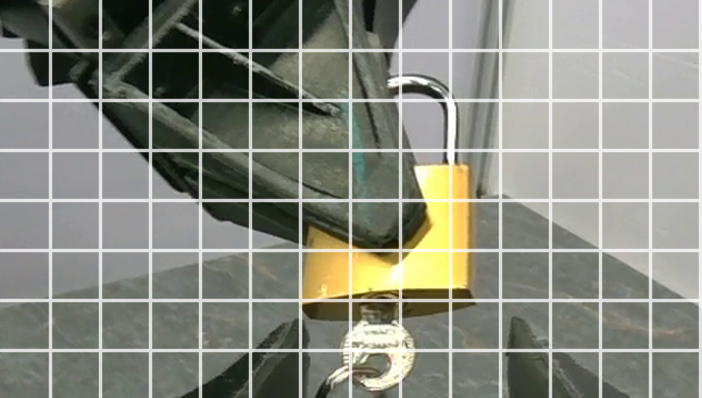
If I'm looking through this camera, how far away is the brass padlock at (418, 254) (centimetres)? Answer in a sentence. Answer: Looking through the camera, the brass padlock at (418, 254) is about 13.5 cm away.
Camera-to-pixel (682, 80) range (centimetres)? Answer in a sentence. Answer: Pixel (682, 80) is at a depth of 68.3 cm.
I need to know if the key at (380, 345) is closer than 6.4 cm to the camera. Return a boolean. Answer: False
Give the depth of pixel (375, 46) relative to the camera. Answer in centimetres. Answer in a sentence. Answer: The distance between the lens and pixel (375, 46) is 17.7 cm.
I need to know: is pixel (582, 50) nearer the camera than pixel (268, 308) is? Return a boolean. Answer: False
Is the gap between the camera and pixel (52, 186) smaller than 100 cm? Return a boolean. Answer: True
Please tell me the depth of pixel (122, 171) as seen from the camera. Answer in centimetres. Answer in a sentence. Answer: The distance from the camera to pixel (122, 171) is 73.0 cm.
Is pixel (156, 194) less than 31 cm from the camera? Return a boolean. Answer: False
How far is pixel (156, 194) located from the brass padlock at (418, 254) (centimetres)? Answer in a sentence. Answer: The Euclidean distance from pixel (156, 194) to the brass padlock at (418, 254) measures 66.2 cm.
